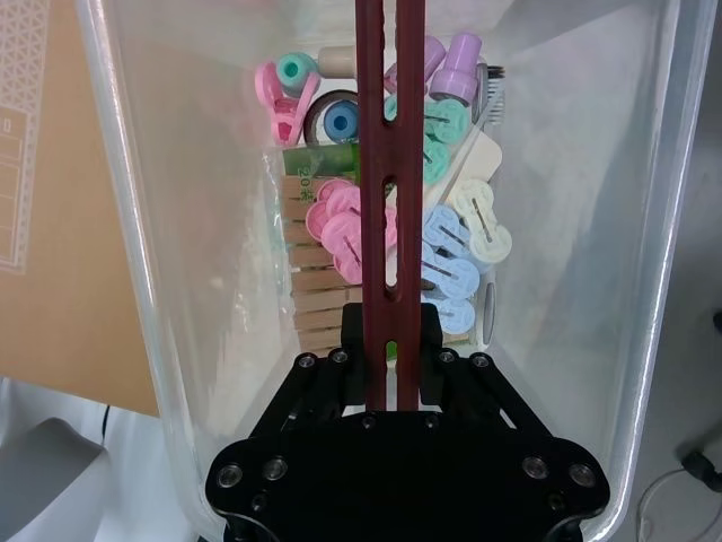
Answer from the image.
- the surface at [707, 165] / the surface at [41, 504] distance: 1.233 m
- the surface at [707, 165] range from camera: 0.895 m
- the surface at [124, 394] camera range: 0.512 m
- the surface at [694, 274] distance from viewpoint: 0.963 m
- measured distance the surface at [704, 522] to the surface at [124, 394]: 1.493 m
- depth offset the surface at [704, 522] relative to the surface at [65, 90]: 0.768 m
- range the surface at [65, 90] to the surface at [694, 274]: 1.169 m
